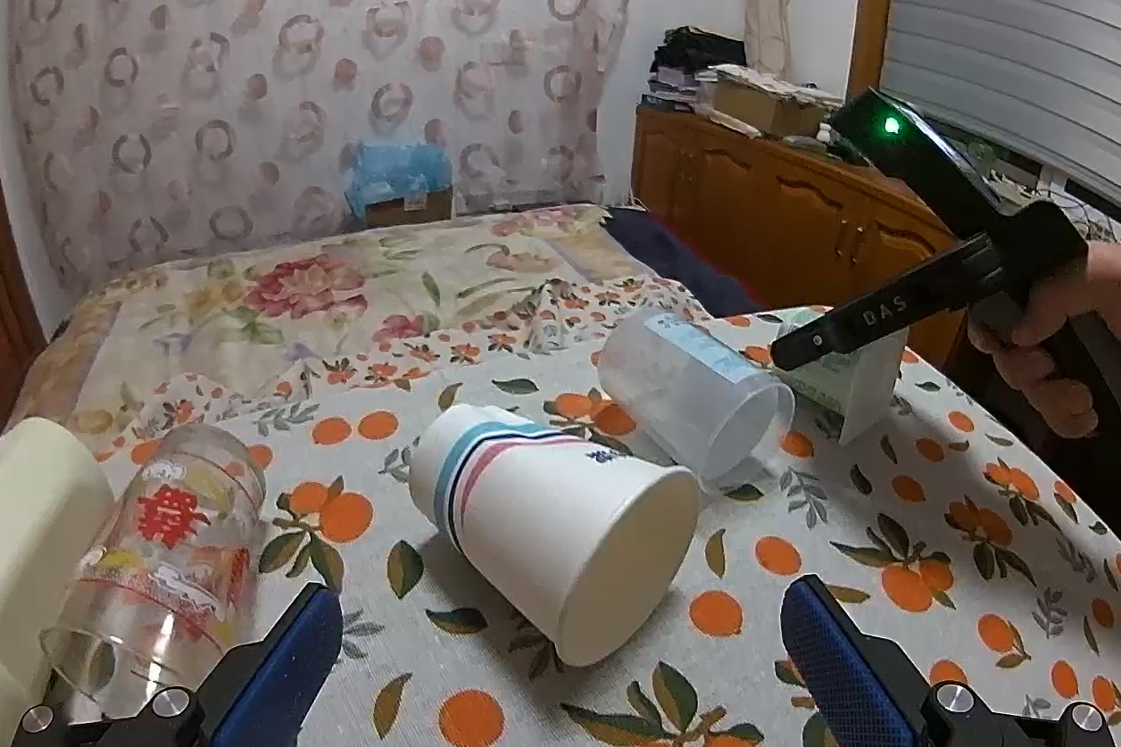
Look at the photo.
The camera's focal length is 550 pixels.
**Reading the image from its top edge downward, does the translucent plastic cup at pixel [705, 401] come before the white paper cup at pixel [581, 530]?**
Yes

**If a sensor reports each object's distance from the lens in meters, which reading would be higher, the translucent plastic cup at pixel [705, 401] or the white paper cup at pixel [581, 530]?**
The translucent plastic cup

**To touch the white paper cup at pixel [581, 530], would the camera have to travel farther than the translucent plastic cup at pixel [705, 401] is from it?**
No

